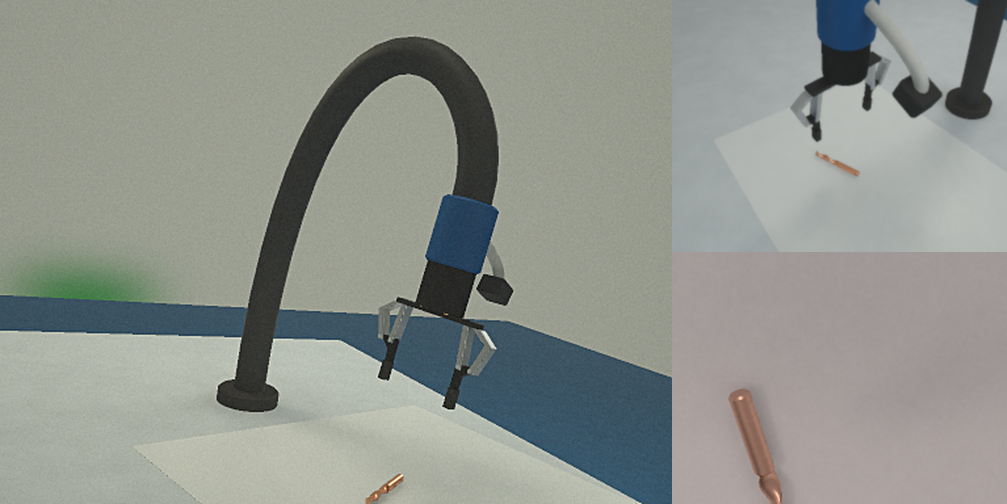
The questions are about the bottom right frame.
How far apart are point [942, 347] and point [770, 366] in real space, point to point?
(a) 4 in (b) 3 in (c) 2 in (d) 1 in
(b)
Does point [991, 314] sit beyond the 13 in mark from the camera?
(a) No (b) Yes
(a)
Let me check the distance from point [727, 369] to point [917, 368]. A rough figure will do.
3 in
